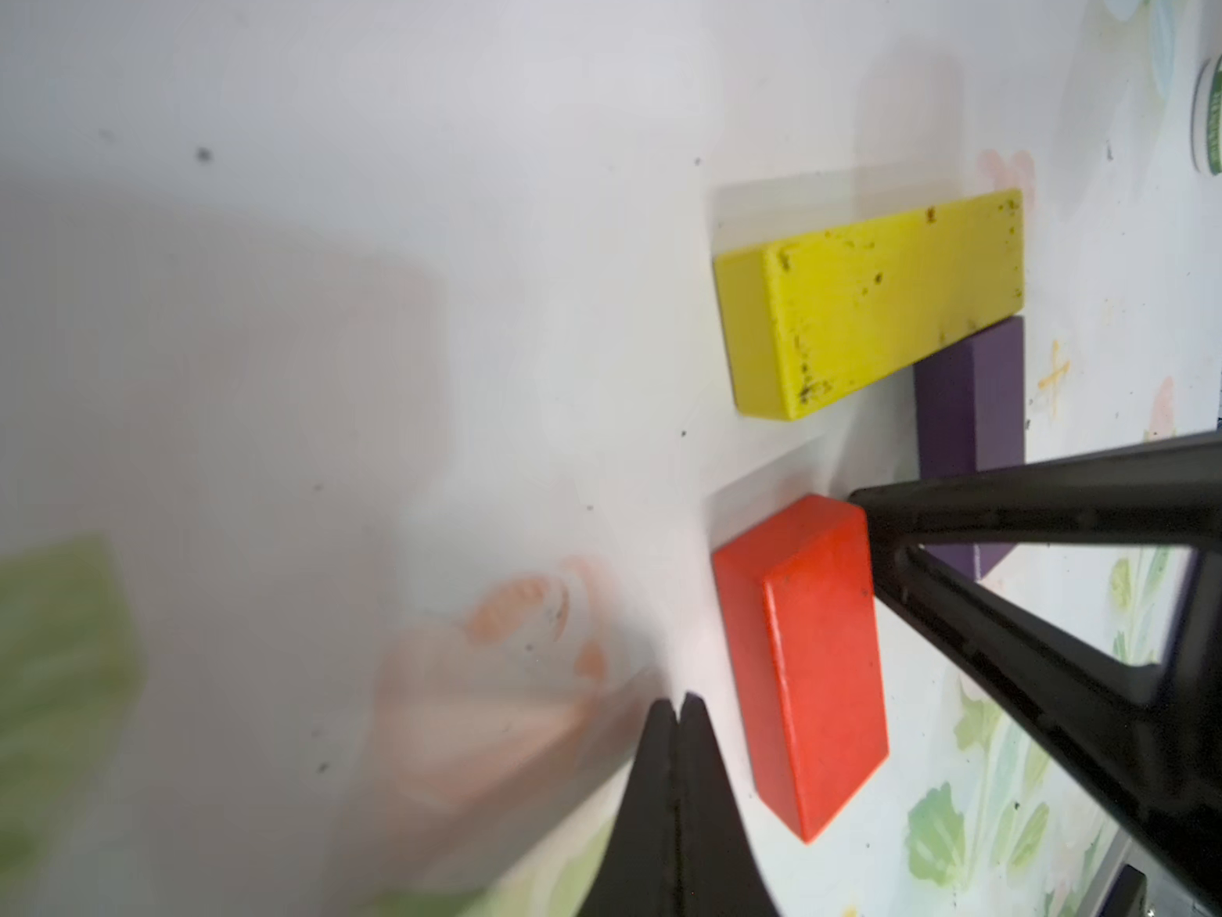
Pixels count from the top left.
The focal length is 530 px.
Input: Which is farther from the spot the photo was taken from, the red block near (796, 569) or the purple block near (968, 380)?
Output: The purple block is the farther one.
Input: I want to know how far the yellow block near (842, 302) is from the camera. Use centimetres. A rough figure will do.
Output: Approximately 9 cm.
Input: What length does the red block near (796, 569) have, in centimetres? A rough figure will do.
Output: close to 6 cm
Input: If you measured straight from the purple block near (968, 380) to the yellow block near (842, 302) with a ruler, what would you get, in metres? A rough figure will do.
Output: Close to 0.05 m.
